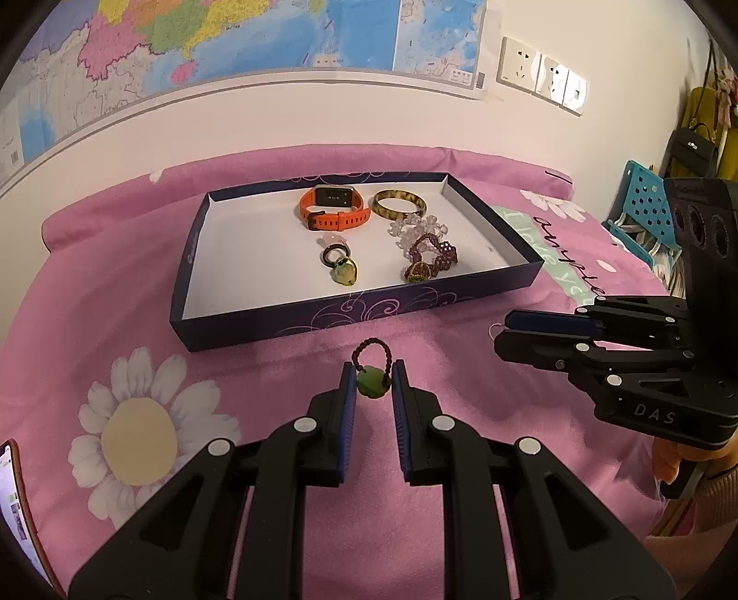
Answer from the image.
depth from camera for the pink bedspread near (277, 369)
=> It's roughly 6.4 inches from the lens.
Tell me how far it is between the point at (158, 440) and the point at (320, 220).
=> Straight line: 8.8 inches.
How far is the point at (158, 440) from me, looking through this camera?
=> Approximately 4.5 inches.
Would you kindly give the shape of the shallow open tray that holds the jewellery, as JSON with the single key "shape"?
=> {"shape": "rectangular"}
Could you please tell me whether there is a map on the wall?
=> Yes, there is a colourful map on the wall.
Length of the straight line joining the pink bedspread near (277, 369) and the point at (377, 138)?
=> About 13.6 inches apart.
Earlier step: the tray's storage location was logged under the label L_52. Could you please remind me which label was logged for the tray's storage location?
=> The tray's storage location was logged under the label L_52.
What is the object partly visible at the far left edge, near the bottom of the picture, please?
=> A mobile phone
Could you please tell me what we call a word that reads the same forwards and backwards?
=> A palindrome
